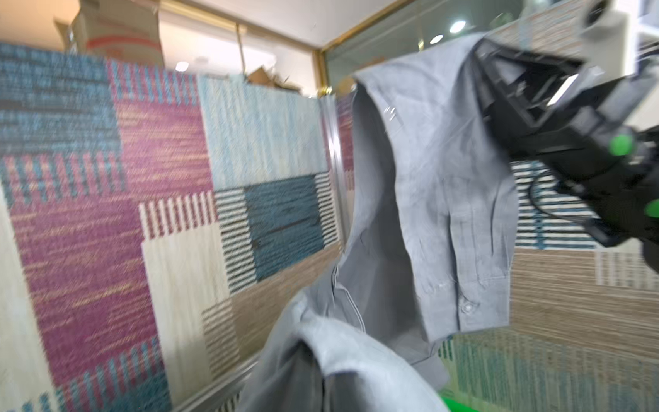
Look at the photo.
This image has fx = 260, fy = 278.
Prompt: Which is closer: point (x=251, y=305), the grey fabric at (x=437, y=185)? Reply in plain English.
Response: Of point (x=251, y=305) and the grey fabric at (x=437, y=185), the camera is closer to the grey fabric at (x=437, y=185).

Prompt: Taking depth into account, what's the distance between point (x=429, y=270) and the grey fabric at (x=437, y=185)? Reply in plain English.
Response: Point (x=429, y=270) and the grey fabric at (x=437, y=185) sit about 2.7 inches from each other.

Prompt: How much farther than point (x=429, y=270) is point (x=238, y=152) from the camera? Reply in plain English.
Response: The additional distance from the camera to point (x=238, y=152), beyond point (x=429, y=270), is 13.7 inches.

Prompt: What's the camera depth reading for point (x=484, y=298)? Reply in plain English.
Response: Point (x=484, y=298) sits 8.9 inches from the camera.

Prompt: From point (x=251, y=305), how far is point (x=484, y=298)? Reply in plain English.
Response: Taking depth into account, point (x=251, y=305) and point (x=484, y=298) are 20.0 inches apart.

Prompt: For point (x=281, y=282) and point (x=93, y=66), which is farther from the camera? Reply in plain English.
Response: Seen from the camera, of point (x=281, y=282) and point (x=93, y=66) the further one is point (x=281, y=282).

